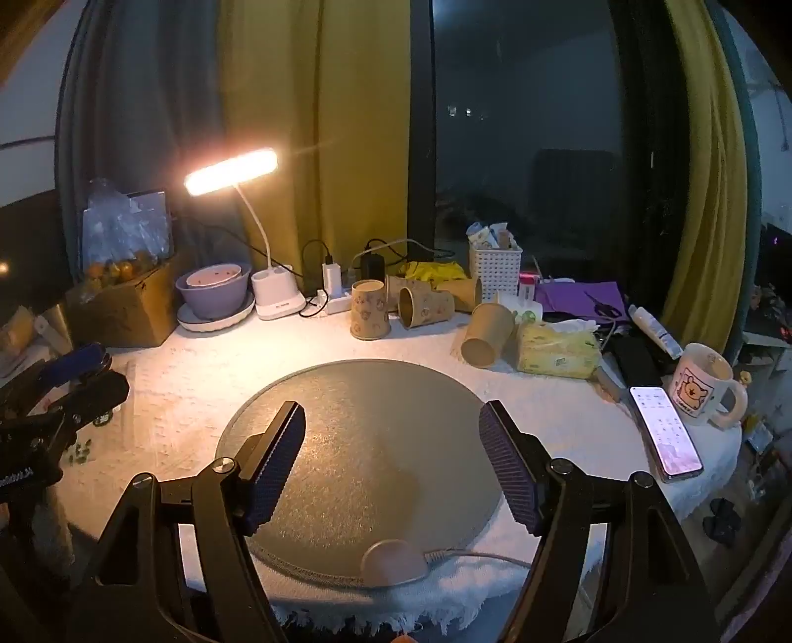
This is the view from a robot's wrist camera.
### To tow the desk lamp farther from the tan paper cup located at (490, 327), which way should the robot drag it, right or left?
Left

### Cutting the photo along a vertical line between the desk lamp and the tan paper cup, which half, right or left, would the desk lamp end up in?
Left

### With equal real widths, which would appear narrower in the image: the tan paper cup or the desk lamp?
The desk lamp

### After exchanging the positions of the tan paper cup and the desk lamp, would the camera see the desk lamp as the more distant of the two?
No

